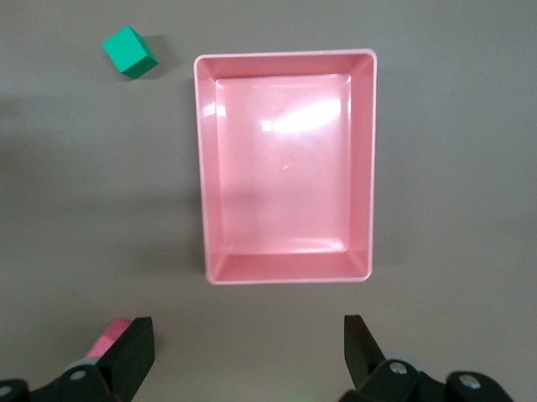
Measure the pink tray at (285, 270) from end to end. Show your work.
True span ≈ 32.5 cm
Edges: (284, 52), (292, 282)
Span in pixels = √((292 − 284)² + (282 − 52)²) = 230 px
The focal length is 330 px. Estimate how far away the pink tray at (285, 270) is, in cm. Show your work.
Depth = focal length × true span ÷ span in pixels = 330 × 32.5 ÷ 230 = 46.6 cm
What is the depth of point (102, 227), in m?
0.573
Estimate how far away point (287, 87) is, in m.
0.525
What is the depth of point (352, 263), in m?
0.529
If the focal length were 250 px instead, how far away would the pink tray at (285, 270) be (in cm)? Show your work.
Depth = focal length × true span ÷ span in pixels = 250 × 32.5 ÷ 230 = 35.3 cm
